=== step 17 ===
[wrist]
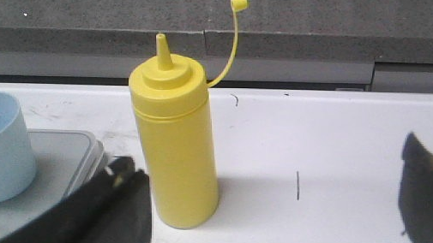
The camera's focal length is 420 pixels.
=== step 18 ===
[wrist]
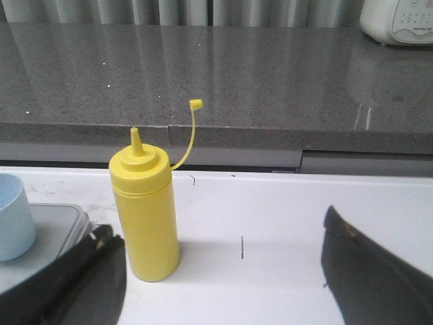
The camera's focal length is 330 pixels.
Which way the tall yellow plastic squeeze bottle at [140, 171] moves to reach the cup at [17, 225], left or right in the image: left.
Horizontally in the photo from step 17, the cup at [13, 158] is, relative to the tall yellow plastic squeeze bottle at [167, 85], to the left.
